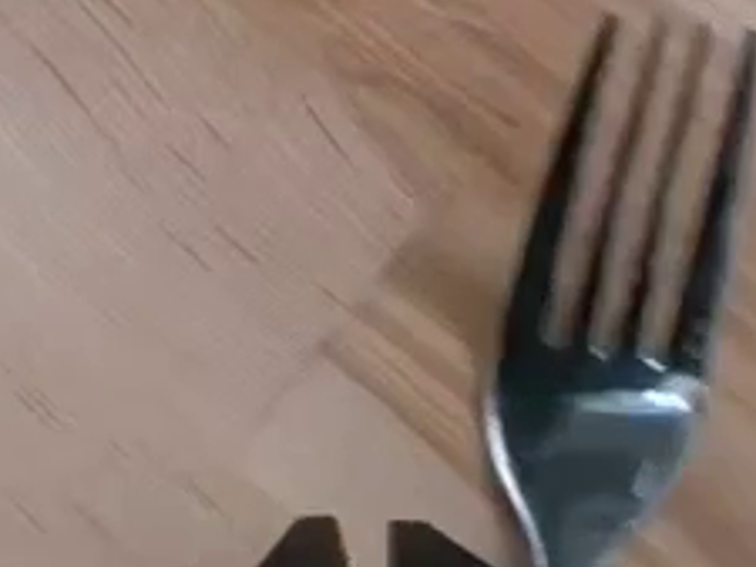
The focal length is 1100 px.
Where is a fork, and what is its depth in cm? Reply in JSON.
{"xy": [593, 410], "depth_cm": 12.6}
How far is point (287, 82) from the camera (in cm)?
13.6
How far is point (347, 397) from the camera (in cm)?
13.0
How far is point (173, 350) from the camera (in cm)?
13.4
